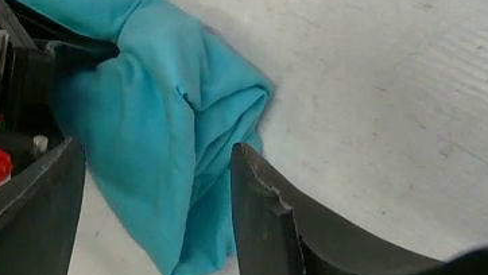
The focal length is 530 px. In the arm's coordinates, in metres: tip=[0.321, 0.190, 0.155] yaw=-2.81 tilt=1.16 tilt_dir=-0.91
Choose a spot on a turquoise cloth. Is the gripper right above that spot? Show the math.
Turquoise cloth: pixel (158, 116)
Where the gripper would land: (333, 168)
Error right in the picture ≈ -0.072 m
Error up in the picture ≈ 0.026 m
Picture right, in the arm's axes = (cos(yaw), sin(yaw)) = (cos(-2.81), sin(-2.81)) = (-0.946, -0.326)
Picture up, in the arm's axes = (-sin(yaw), cos(yaw)) = (0.326, -0.946)
Move = error right × picture right + error up × picture up = -0.072 × (-0.946, -0.326) + 0.026 × (0.326, -0.946) = (0.077, -0.001) m
New position = tip + move = (0.321, 0.190) + (0.077, -0.001) = (0.398, 0.189) m
Distance to move = √(0.077² + (-0.001)²) = 0.077 m
Lined up (within 0.02 m)? 0.077 ≥ 0.02, so no
